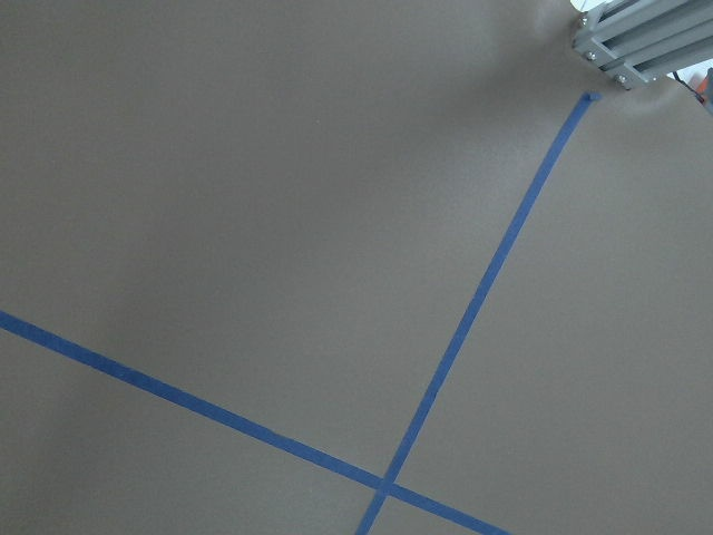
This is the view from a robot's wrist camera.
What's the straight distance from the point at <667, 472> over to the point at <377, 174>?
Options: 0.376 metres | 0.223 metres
0.376 metres

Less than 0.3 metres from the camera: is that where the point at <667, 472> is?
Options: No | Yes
No

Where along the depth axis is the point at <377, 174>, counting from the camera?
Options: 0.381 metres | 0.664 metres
0.381 metres

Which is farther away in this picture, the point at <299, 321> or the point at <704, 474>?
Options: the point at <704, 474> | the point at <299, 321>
the point at <704, 474>

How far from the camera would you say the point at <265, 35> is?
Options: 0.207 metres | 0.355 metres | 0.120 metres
0.355 metres

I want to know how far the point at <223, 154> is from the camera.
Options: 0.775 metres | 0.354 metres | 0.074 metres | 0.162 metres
0.354 metres

